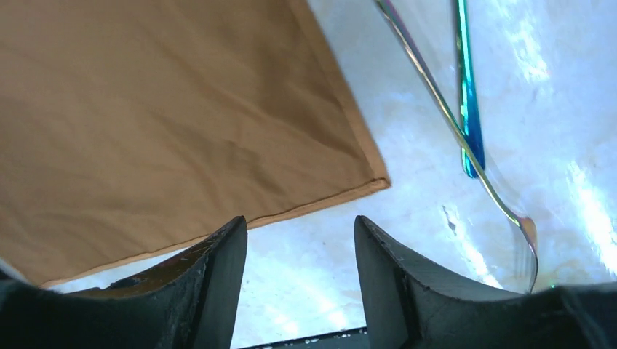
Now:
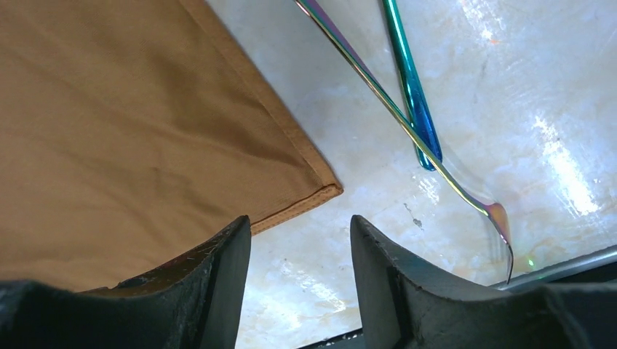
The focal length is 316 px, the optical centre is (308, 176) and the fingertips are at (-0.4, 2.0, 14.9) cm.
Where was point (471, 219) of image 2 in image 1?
[502, 231]
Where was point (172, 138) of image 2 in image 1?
[254, 118]
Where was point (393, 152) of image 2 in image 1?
[442, 157]
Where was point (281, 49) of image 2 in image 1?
[364, 56]
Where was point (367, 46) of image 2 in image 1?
[436, 62]
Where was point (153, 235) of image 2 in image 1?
[214, 202]
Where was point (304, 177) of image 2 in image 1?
[359, 168]
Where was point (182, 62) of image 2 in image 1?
[280, 56]
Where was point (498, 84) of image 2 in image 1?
[546, 109]
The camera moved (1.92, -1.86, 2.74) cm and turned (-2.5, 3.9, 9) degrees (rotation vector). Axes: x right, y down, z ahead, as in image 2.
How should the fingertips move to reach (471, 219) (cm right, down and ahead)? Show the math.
Same point in image 1: (502, 231)
Lens distortion: small
Corrected for the turn = (502, 231) rotated by (2.5, -3.9, -9) degrees = (478, 187)
Disparity in y = 187 − 219 = -32 px
Pixels from centre = 187 − 176 = 11 px
Depth = (focal length × move down − pixels from centre × move ahead) / disparity = (316 × (-1.86) − 11 × 2.74) / (-32) = (-587.76 − 30.14) / (-32) = -617.9 / (-32) = 19.3 cm
Right of the camera = (x − centre x) × depth / focal length = (471 − 308) × 19.3 / 316 = 10.0 cm
Down from the camera = (y − centre y) × depth / focal length = (219 − 176) × 19.3 / 316 = 2.6 cm
Offset = (right, down, depth) − fingertips = (10.0, 2.6, 19.3) − (-0.4, 2.0, 14.9) = (10.4, 0.6, 4.4) cm
Would closing now pinch that exact spot? no
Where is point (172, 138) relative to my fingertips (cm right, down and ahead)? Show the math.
Same point in image 1: (254, 118)
Lens distortion: small
Corrected for the turn = (254, 118) rotated by (2.5, -3.9, -9) degrees = (221, 114)
Disparity in x = 221 − 172 = 49 px
Pixels from centre = 221 − 308 = -87 px
Depth = (focal length × move right − pixels from centre × move ahead) / disparity = (316 × 1.92 − (-87) × 2.74) / 49 = (606.72 − (-238.38)) / 49 = 845.1 / 49 = 17.2 cm
Right of the camera = (x − centre x) × depth / focal length = (172 − 308) × 17.2 / 316 = -7.4 cm
Down from the camera = (y − centre y) × depth / focal length = (138 − 176) × 17.2 / 316 = -2.1 cm
Offset = (right, down, depth) − fingertips = (-7.4, -2.1, 17.2) − (-0.4, 2.0, 14.9) = (-7.0, -4.1, 2.3) cm
Would closing now pinch that exact spot? no
